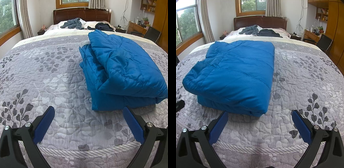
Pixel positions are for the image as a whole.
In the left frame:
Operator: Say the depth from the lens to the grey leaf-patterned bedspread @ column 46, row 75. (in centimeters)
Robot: 28.6
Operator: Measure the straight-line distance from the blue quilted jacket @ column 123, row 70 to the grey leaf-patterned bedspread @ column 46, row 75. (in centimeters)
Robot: 25.1
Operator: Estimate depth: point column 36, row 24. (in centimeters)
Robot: 189.8
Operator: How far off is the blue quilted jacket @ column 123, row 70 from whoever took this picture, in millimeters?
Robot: 137
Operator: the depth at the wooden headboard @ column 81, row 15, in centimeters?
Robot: 199.2
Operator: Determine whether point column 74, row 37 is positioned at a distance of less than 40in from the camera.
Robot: yes
